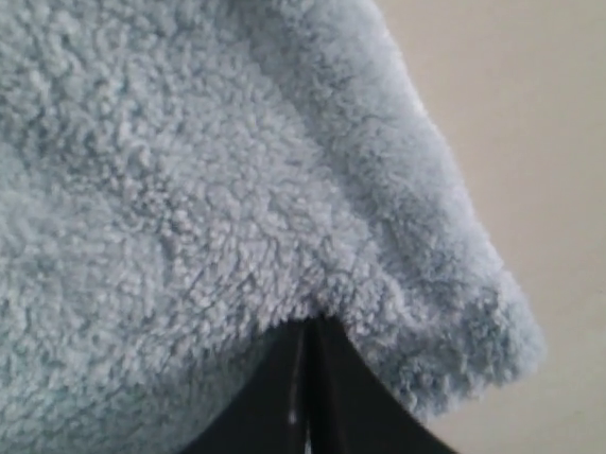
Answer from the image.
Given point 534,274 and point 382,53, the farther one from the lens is point 534,274.
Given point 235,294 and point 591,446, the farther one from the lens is point 591,446.
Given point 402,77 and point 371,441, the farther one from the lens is point 402,77.
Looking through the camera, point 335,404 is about 3.2 inches away.
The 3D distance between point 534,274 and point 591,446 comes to 2.5 inches.
